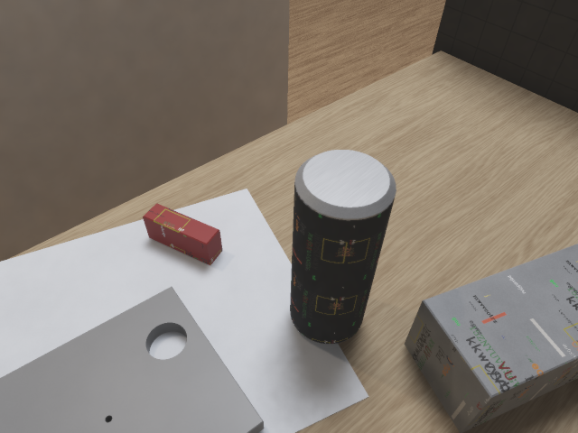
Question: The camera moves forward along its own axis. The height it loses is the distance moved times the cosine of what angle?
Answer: 43 deg

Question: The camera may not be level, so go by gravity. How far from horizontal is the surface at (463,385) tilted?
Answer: 90 deg

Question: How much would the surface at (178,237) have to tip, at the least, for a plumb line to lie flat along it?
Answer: 1 deg

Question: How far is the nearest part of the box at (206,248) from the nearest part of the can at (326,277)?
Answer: 2.8 inches

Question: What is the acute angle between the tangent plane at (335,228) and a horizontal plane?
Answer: 90 deg

